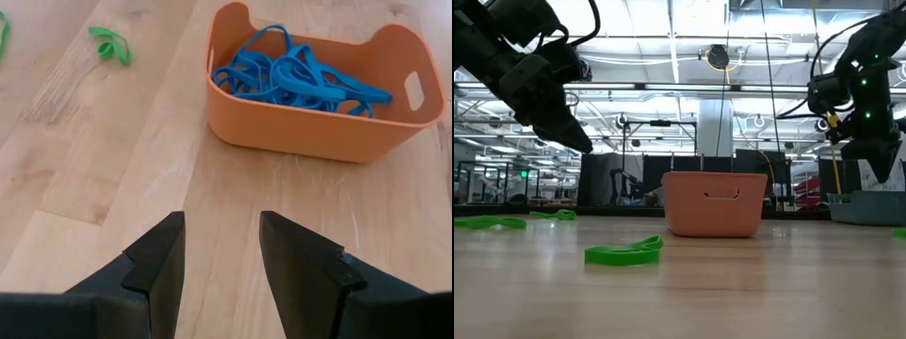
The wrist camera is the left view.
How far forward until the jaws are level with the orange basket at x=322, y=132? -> 4.3 inches forward.
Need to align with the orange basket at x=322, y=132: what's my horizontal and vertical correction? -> Jog 2.9 inches to the right and 0.4 inches up.
